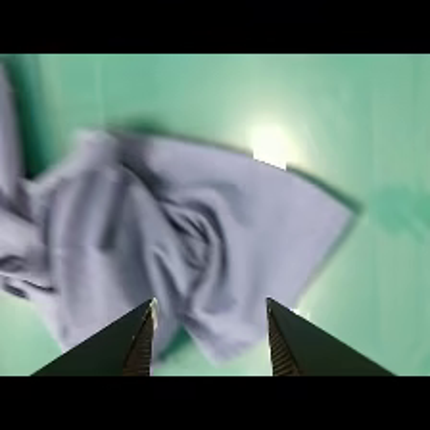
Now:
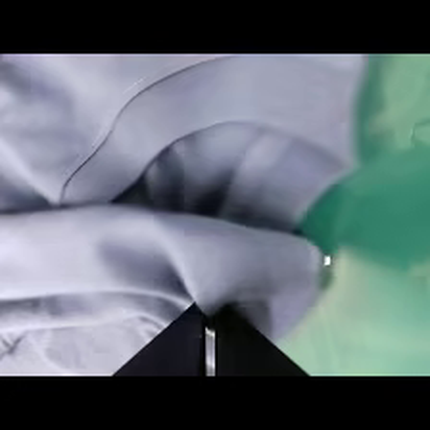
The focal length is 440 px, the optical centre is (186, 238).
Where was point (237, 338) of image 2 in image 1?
on the gripper
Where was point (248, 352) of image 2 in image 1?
on the gripper
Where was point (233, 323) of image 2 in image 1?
on the gripper
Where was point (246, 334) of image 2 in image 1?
on the gripper
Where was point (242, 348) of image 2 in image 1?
on the gripper
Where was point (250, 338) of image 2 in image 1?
on the gripper
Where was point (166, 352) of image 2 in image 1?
on the gripper
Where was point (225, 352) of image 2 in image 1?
on the gripper
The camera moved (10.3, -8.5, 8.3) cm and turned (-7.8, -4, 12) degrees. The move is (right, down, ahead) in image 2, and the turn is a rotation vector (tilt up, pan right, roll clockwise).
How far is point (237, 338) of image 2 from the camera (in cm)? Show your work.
Match in image 1: it moves with the camera, so can't triangulate
Depth ≈ 15.1 cm
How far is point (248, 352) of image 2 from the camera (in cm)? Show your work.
Match in image 1: it moves with the camera, so can't triangulate
Depth ≈ 14.0 cm
